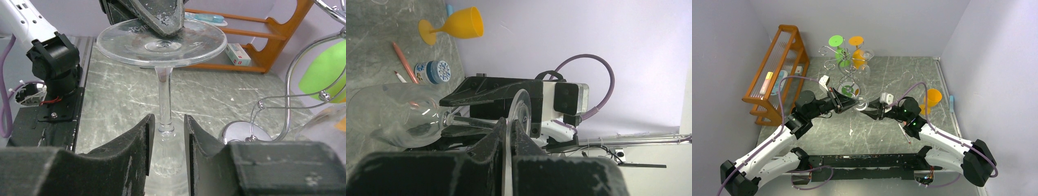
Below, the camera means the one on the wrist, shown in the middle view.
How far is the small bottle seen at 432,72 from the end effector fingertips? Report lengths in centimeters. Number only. 37.9
